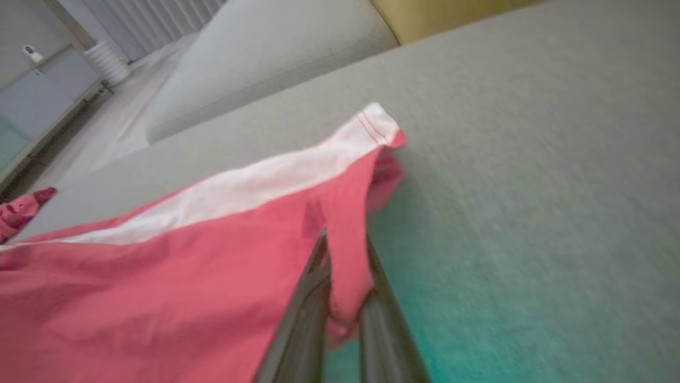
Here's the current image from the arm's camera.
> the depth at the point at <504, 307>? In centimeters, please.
10.9 cm
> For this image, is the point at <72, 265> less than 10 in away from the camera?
yes
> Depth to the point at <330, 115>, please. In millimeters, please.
234 mm
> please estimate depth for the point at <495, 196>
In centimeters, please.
13.8 cm
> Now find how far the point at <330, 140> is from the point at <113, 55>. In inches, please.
144.4 in
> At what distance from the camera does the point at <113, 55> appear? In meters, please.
2.558 m
